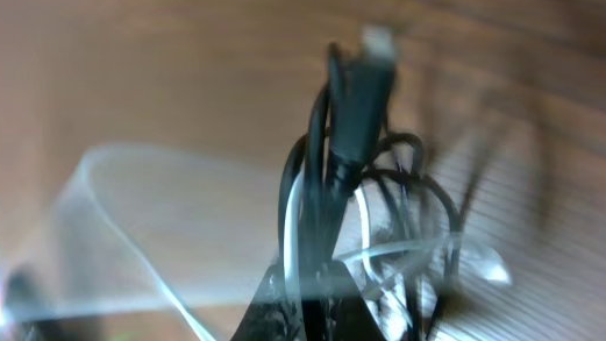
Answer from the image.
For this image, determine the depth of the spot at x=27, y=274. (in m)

Approximately 0.539 metres.

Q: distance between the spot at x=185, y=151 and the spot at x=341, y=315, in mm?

About 257 millimetres.

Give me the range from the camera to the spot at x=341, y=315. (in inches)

I'd say 2.7 inches.

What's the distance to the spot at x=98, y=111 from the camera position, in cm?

The depth is 38.1 centimetres.

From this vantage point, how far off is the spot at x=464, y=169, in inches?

The depth is 7.0 inches.

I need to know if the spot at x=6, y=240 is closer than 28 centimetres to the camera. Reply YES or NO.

NO

